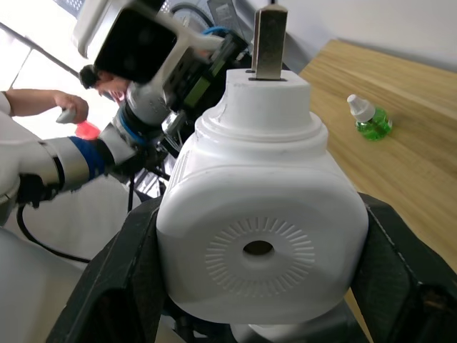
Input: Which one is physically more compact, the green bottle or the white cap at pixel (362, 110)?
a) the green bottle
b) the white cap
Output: b
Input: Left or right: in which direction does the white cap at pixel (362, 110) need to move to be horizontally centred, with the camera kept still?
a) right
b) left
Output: b
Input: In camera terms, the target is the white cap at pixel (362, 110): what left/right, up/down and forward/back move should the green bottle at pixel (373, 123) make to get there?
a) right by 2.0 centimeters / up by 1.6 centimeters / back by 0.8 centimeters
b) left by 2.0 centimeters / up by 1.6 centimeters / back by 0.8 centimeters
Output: b
